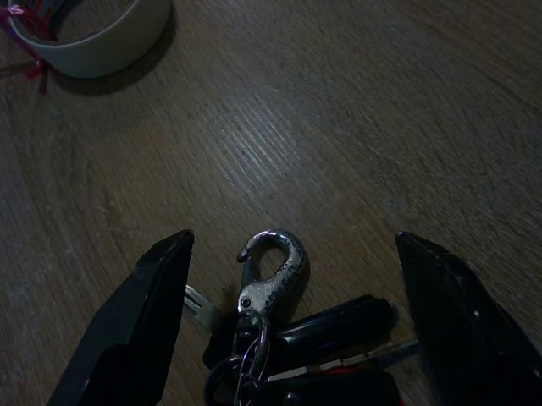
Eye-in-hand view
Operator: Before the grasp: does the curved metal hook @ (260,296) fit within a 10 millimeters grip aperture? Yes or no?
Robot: no
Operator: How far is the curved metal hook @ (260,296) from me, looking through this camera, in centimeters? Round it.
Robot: Somewhere near 13 centimeters.
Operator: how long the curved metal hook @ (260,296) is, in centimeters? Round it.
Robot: Maybe 4 centimeters.
